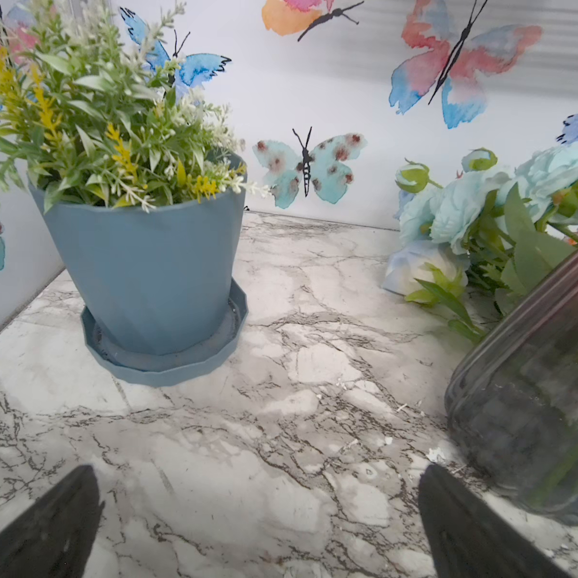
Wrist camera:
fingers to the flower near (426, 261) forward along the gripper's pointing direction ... 0.218m.
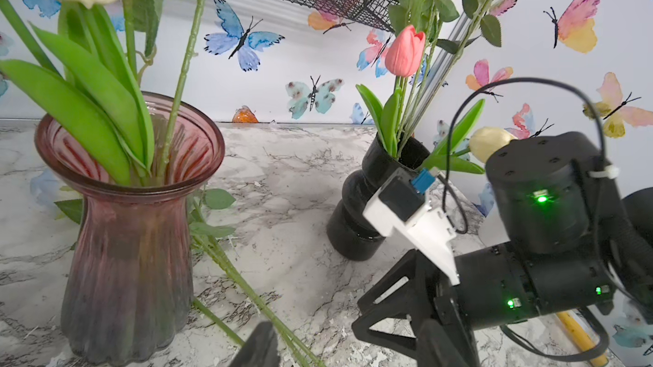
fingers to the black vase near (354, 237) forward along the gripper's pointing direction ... 0.300m.
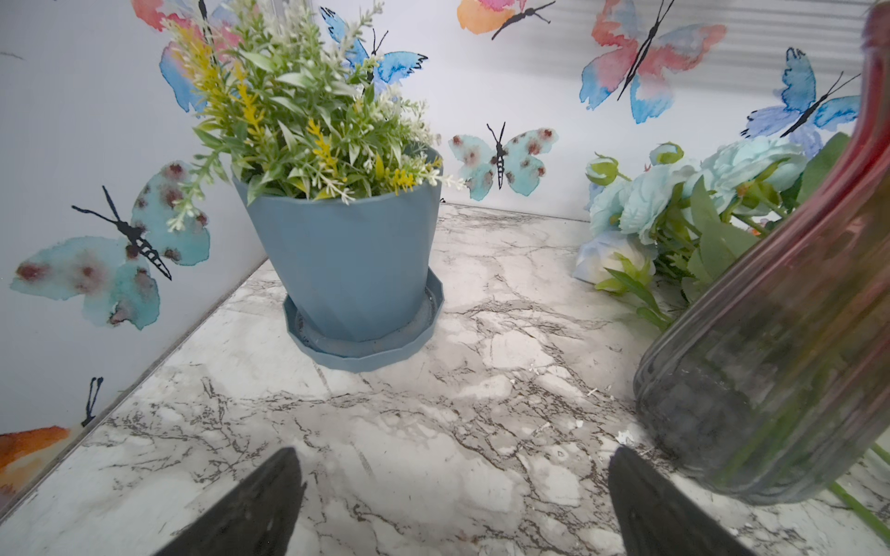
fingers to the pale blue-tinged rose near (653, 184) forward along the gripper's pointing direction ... 0.200m.
